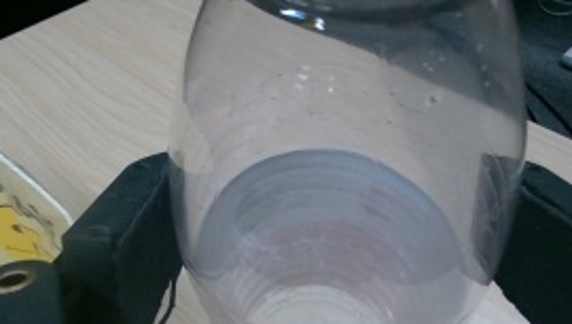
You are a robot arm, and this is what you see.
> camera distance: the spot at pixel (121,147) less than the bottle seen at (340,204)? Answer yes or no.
No.
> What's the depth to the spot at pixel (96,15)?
Approximately 54.8 cm.
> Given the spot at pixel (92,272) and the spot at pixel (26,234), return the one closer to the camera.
The spot at pixel (92,272).
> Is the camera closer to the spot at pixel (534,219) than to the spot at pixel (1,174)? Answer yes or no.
Yes.
